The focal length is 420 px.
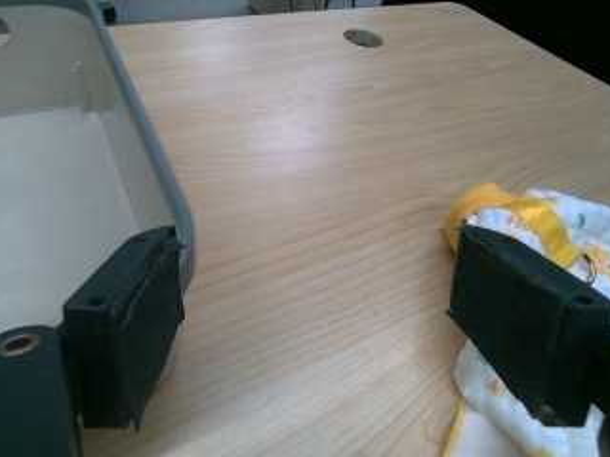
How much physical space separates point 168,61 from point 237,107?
0.10 metres

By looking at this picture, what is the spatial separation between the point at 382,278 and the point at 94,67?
24.8 centimetres

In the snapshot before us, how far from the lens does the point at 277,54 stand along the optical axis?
0.44 m

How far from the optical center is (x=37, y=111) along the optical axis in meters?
0.30

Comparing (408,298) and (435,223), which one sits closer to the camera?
(408,298)

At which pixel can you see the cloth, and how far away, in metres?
(595, 267), 0.247 metres

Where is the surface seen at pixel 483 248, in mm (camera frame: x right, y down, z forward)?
(38, 4, 93)

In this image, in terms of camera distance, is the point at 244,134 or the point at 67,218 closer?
the point at 67,218

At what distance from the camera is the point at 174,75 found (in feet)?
1.25

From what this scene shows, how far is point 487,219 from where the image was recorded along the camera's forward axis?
0.24 meters

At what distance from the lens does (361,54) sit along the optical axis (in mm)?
475

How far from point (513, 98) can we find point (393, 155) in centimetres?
20.4

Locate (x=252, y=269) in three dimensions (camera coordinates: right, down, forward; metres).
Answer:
(-0.032, 0.025, 0.248)

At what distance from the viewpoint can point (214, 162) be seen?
12.08 inches

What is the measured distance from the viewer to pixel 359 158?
34.2cm

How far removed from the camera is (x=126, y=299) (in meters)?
0.07

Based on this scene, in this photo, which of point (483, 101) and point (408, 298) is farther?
point (483, 101)

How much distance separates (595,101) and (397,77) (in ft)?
0.77
